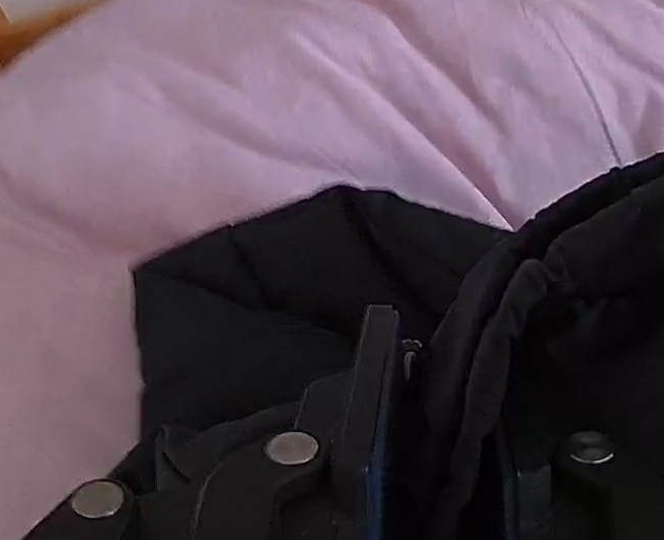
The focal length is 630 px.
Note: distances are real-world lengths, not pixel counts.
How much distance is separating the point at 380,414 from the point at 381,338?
0.017m

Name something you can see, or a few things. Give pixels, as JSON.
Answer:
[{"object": "pink bed", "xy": [339, 65]}]

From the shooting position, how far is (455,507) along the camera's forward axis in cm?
9.0

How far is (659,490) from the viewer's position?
2.64 inches

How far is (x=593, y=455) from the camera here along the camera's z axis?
2.94 inches

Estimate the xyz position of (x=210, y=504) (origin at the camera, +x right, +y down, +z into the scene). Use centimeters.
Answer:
(-1.5, 2.8, 7.1)

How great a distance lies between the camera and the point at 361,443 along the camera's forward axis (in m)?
0.082

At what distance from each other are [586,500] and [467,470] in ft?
0.071

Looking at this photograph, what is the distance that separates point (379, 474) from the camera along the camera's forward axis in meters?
0.079

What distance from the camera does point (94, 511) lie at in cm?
7.0

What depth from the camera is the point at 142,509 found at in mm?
77

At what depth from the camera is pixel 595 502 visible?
0.070 m

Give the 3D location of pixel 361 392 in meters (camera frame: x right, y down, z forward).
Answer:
(0.004, 0.018, 0.090)
